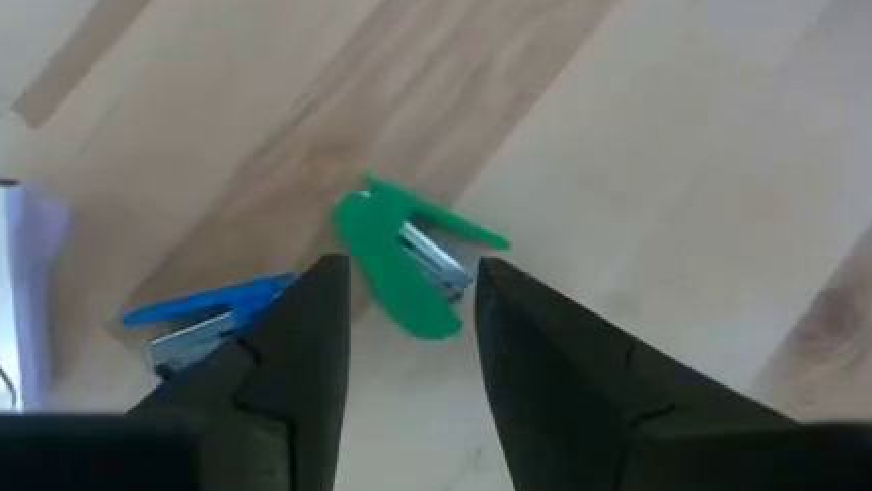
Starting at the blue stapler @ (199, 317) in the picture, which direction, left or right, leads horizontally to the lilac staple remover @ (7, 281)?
left
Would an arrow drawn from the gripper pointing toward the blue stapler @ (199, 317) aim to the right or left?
left
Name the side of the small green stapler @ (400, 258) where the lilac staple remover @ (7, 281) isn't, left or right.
right
